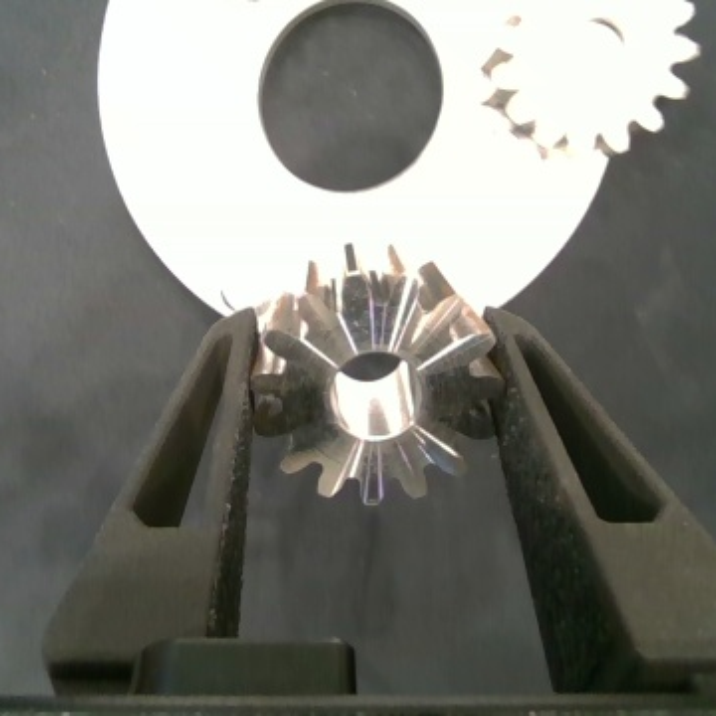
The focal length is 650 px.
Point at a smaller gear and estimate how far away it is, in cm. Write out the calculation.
Position in the image: (579, 70)
Endpoints: (488, 76), (675, 76)
Span in pixels = 675 − 488 = 187 px
Real span ≈ 4.0 cm
Distance = focal length × real span / span in pixels = 650 × 4.0 / 187 = 13.9 cm
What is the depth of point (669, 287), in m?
0.178
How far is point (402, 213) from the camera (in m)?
0.176
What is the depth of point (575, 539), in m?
0.076
